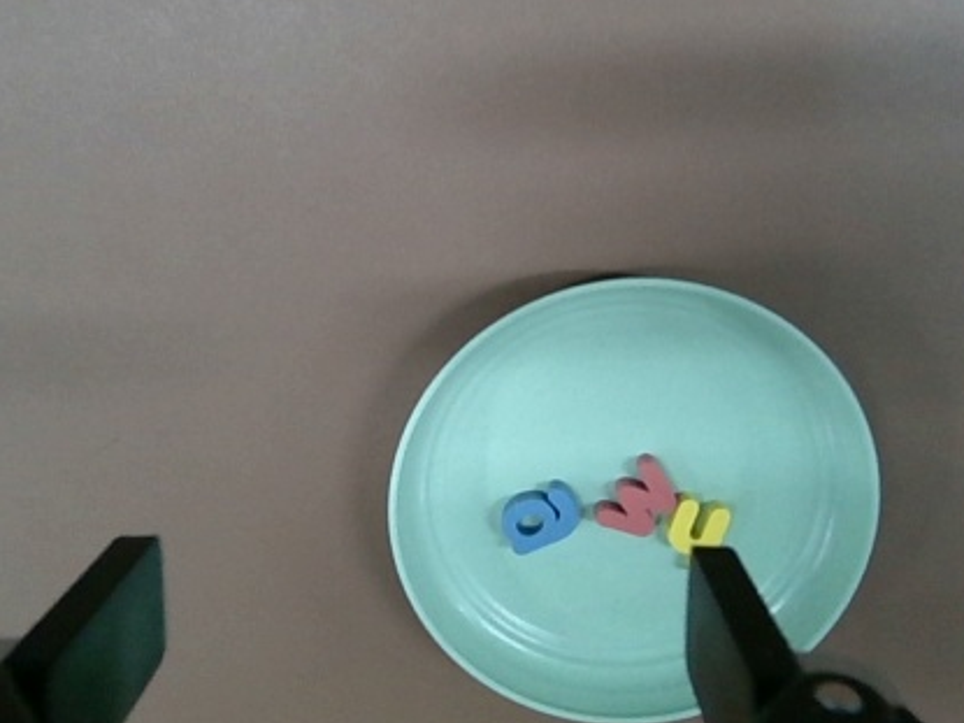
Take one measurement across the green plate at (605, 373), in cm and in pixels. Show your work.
Actual span ~ 19.8 cm
Edge pixels: (422, 616), (842, 377)
Span in the image = sqrt((842 - 422)**2 + (616 - 377)**2) = 483 px
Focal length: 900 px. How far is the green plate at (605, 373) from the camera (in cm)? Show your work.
Depth = focal length * actual span / span in the image = 900 * 19.8 / 483 = 36.9 cm
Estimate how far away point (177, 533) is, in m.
0.40
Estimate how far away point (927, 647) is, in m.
0.41
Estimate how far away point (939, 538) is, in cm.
39.7
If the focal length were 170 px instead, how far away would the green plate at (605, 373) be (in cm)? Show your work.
Depth = focal length * actual span / span in the image = 170 * 19.8 / 483 = 7.0 cm
